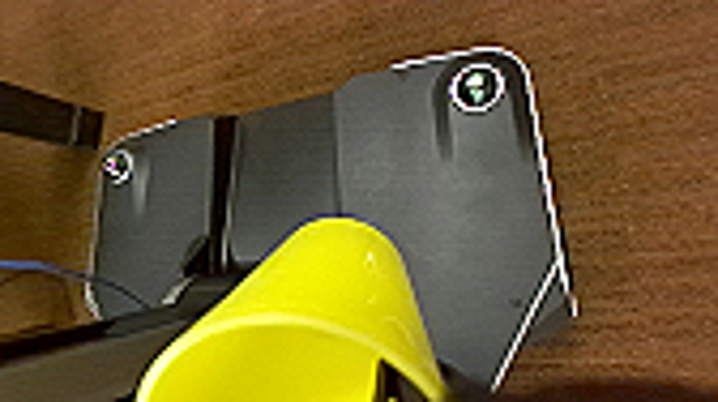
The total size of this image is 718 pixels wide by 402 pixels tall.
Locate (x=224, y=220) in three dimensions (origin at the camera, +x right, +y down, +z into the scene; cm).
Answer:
(-19.2, 2.8, 55.4)

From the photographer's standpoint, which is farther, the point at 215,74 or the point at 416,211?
the point at 215,74

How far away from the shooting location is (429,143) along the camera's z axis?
1.452 feet

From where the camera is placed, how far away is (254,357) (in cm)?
11.5

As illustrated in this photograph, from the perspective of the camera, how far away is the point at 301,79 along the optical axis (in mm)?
642

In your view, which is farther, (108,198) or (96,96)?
(96,96)

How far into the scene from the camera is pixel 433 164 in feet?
1.432

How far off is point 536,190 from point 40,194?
1.084 metres

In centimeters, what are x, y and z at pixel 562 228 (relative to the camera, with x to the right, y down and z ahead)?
(23.5, 3.2, 44.4)

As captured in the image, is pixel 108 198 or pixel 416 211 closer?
pixel 416 211

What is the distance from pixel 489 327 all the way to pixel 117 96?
0.915 m

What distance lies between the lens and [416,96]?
1.503 ft

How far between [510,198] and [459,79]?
5.69 inches

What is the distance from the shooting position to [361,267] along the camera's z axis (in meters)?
0.132

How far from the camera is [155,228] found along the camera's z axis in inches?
22.45

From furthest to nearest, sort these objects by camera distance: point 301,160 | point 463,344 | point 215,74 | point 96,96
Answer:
point 96,96
point 215,74
point 301,160
point 463,344

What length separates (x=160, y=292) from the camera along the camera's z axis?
21.31 inches

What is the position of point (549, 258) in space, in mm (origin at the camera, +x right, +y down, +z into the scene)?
(188, 57, 379)

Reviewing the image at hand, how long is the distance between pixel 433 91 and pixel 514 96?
8.9 cm

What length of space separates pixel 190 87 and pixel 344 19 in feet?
1.083

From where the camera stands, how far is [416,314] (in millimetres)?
122

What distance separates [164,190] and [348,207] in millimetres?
304

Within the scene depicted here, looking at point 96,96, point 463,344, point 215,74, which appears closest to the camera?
point 463,344
